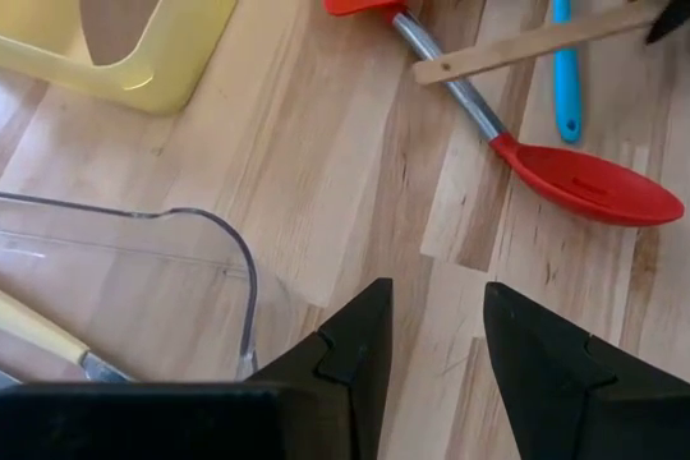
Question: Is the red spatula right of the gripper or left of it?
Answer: right

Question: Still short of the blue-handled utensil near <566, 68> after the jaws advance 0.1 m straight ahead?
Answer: yes

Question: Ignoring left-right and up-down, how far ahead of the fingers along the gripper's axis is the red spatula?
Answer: 0.154 m

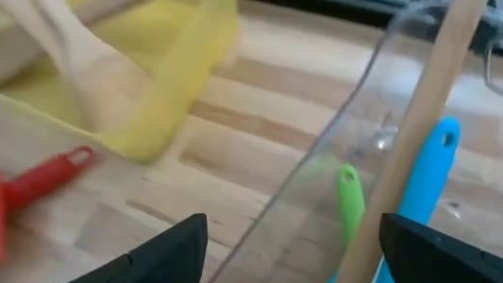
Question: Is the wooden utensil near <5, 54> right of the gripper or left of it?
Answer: left

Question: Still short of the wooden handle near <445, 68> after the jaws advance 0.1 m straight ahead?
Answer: no

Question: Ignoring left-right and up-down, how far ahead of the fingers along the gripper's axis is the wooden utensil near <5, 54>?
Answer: 0.215 m

